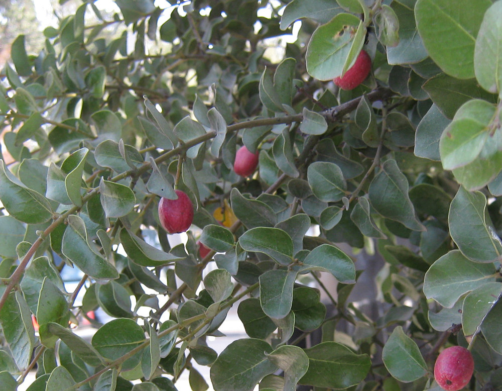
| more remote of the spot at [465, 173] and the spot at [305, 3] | spot at [305, 3] |
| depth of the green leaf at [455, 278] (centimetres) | 34.4 |
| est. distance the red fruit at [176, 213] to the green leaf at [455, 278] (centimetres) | 15.3 |
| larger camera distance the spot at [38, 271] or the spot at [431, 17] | spot at [38, 271] |
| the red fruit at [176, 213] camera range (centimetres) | 38.0 |
